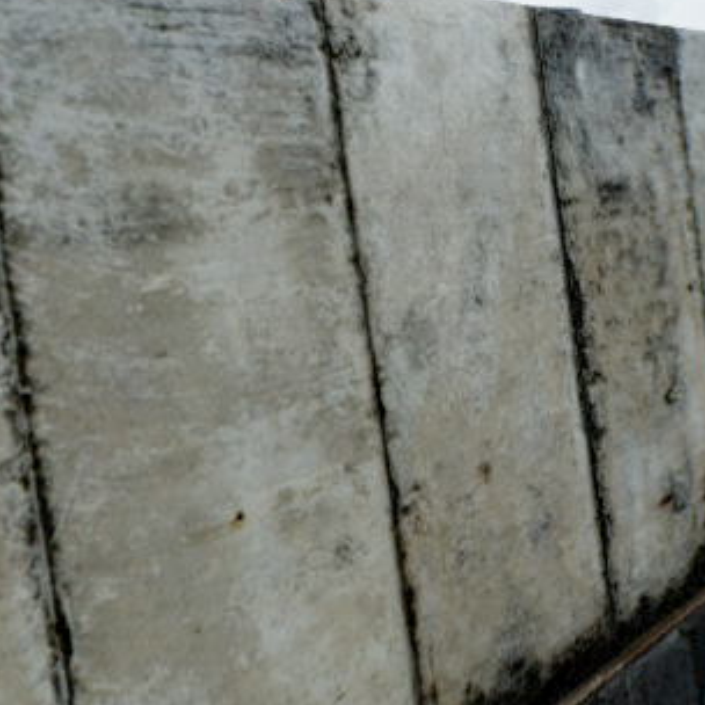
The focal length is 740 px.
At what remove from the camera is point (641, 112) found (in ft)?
12.7

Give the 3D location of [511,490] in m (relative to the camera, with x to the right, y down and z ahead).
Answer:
(0.63, 0.55, 3.19)

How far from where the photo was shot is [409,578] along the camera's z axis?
9.20ft

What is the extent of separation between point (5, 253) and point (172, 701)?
1.34 m

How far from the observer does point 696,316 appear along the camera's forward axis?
4235 millimetres

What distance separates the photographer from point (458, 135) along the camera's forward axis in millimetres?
2964

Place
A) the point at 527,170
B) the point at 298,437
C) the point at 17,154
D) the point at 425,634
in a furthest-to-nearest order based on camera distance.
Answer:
1. the point at 527,170
2. the point at 425,634
3. the point at 298,437
4. the point at 17,154

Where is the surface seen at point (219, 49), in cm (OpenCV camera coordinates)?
(-42, -96, 223)

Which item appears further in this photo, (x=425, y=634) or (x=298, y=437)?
(x=425, y=634)

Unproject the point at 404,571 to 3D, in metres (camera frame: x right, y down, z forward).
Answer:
(0.17, 0.77, 2.79)

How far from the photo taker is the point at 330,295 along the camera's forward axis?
2540 millimetres

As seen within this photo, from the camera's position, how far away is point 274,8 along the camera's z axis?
2362 millimetres

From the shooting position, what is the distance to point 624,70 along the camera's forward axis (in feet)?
12.4

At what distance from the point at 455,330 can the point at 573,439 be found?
0.90 meters

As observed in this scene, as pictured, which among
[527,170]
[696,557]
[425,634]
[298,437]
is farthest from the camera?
[696,557]

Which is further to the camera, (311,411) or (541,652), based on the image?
(541,652)

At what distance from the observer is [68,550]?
196 centimetres

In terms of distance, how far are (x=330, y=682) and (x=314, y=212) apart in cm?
156

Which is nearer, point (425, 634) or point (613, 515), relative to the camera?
point (425, 634)

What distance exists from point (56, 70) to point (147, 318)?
0.73 meters

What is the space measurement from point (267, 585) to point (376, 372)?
0.80 m

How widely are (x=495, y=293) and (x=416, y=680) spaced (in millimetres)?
1490

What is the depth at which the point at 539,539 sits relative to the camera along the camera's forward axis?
3.31 metres
